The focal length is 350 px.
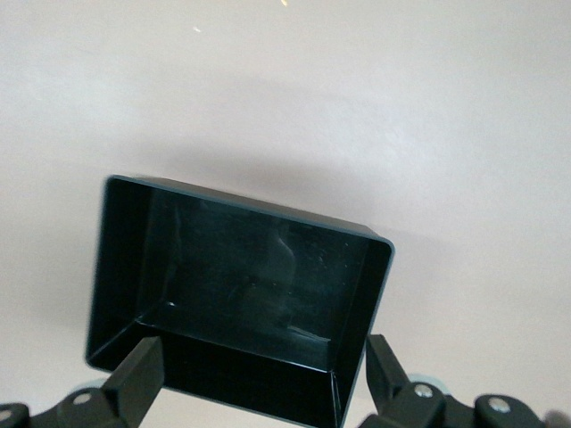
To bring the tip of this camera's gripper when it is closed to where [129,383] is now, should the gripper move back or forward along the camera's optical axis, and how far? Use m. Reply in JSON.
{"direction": "back", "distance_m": 0.046}

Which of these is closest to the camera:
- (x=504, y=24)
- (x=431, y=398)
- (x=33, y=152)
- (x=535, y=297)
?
(x=431, y=398)

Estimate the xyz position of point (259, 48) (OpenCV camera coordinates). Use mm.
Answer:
(-35, -205, 423)

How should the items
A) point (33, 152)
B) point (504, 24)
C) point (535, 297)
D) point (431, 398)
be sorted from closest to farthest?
point (431, 398)
point (504, 24)
point (535, 297)
point (33, 152)

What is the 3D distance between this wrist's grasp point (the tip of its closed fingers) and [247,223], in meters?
0.288

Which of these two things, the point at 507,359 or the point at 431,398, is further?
the point at 507,359

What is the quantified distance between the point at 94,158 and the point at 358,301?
0.398 m

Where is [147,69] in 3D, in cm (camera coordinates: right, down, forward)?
(-17.9, -18.7, 43.9)

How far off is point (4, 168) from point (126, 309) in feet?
0.886

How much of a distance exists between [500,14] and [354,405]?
53.7 centimetres

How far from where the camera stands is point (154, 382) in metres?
0.140

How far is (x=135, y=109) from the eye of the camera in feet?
1.474

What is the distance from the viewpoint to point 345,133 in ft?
1.412

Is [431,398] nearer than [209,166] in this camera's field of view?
Yes

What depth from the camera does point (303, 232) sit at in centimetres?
44.1

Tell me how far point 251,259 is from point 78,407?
1.166 ft

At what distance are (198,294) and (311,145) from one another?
250 millimetres

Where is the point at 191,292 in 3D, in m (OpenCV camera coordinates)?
(-0.132, 0.105, 0.471)

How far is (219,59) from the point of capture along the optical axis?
1.410 ft

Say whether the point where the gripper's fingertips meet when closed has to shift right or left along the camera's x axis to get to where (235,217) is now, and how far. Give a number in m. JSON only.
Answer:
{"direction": "left", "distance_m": 0.056}

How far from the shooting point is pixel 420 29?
1.313 feet

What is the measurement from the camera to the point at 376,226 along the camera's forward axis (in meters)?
0.447

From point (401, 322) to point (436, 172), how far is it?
206mm

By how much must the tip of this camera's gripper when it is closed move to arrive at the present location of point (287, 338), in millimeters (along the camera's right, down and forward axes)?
(11, 108, 305)

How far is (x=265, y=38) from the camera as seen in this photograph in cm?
42.0

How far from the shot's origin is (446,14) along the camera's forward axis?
39.4cm

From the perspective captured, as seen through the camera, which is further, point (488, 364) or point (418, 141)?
point (488, 364)
